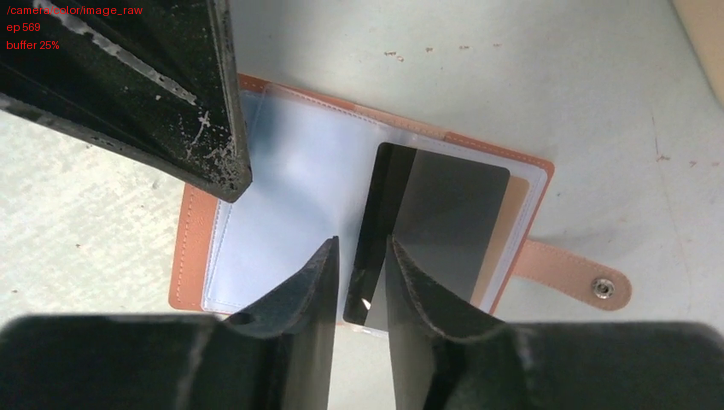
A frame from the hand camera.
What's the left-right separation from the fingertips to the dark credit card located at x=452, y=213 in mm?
right 44mm
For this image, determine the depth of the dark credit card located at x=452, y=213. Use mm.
approximately 177mm
